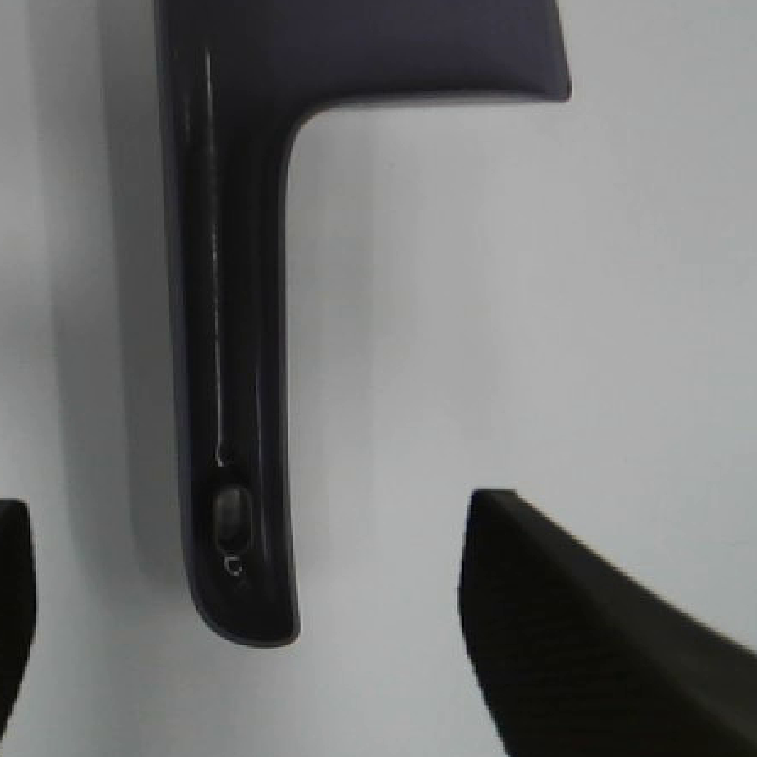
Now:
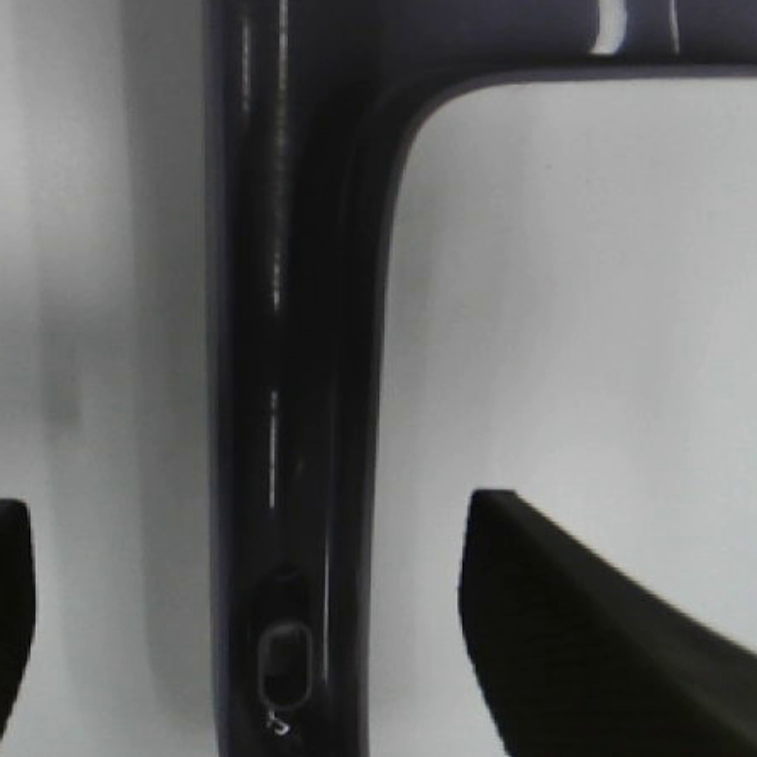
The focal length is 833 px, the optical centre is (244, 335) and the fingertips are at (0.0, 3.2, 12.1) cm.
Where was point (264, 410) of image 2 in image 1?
[209, 334]
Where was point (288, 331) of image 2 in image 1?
[220, 276]
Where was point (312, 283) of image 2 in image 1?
[233, 241]
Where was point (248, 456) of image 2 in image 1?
[198, 376]
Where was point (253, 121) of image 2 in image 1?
[192, 137]
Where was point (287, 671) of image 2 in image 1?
[234, 528]
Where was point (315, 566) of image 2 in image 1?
[252, 452]
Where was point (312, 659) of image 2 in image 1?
[253, 516]
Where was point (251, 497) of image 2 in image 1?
[202, 404]
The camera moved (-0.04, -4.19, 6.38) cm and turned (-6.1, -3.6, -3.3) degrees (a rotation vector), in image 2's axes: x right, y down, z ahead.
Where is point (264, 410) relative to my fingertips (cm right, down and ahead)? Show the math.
Same point in image 1: (209, 334)
Lens distortion: small
With the camera's turn undone = (209, 334) rotated by (6.1, 3.6, 3.3) degrees = (264, 244)
Parallax in y = 244 - 410 = -166 px
Pixels from centre = 244 - 335 = -91 px
Depth = (focal length × move down - pixels from centre × move ahead) / parallax = (833 × (-4.19) - (-91) × 6.38) / (-166) = (-3490.27 - (-580.58)) / (-166) = -2909.69 / (-166) = 17.5 cm
Right of the camera = (x - centre x) × depth / focal length = (264 - 244) × 17.5 / 833 = 0.4 cm
Down from the camera = (y - centre y) × depth / focal length = (410 - 335) × 17.5 / 833 = 1.6 cm
Offset = (right, down, depth) - fingertips = (0.4, 1.6, 17.5) - (0.0, 3.2, 12.1) = (0.4, -1.6, 5.4) cm
Would closing now pinch that exact spot? no
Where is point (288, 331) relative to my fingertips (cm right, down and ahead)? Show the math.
Same point in image 1: (220, 276)
Lens distortion: small
With the camera's turn undone = (220, 276) rotated by (6.1, 3.6, 3.3) degrees = (278, 186)
Parallax in y = 186 - 331 = -145 px
Pixels from centre = 186 - 335 = -149 px
Depth = (focal length × move down - pixels from centre × move ahead) / parallax = (833 × (-4.19) - (-149) × 6.38) / (-145) = (-3490.27 - (-950.62)) / (-145) = -2539.65 / (-145) = 17.5 cm
Right of the camera = (x - centre x) × depth / focal length = (288 - 244) × 17.5 / 833 = 0.9 cm
Down from the camera = (y - centre y) × depth / focal length = (331 - 335) × 17.5 / 833 = -0.1 cm
Offset = (right, down, depth) - fingertips = (0.9, -0.1, 17.5) - (0.0, 3.2, 12.1) = (0.9, -3.3, 5.4) cm
Would closing now pinch that exact spot? no
